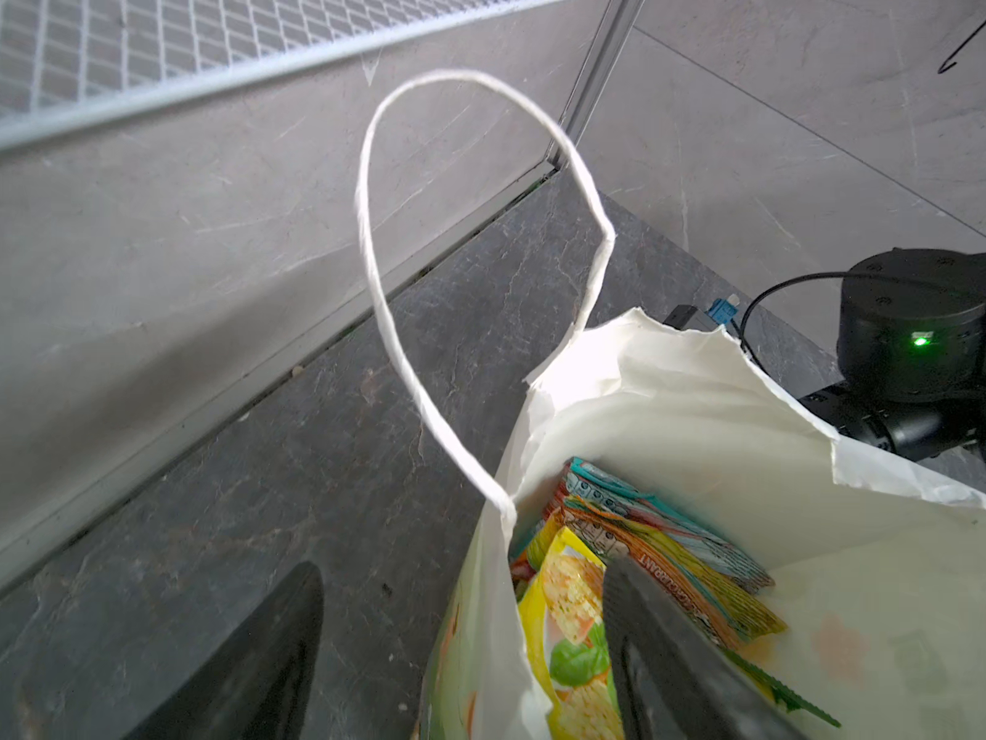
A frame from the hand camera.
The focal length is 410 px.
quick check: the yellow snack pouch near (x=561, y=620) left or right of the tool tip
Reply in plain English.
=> To center on the yellow snack pouch near (x=561, y=620), the arm must translate right.
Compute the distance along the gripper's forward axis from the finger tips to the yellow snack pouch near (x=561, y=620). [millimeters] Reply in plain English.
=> Along where the gripper points, the separation between its tips and the yellow snack pouch near (x=561, y=620) is 43 mm.
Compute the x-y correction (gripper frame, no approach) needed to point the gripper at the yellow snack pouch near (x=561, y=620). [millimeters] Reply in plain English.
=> To center the yellow snack pouch near (x=561, y=620) on the tool axis, the gripper moves 40 mm right and 79 mm down.
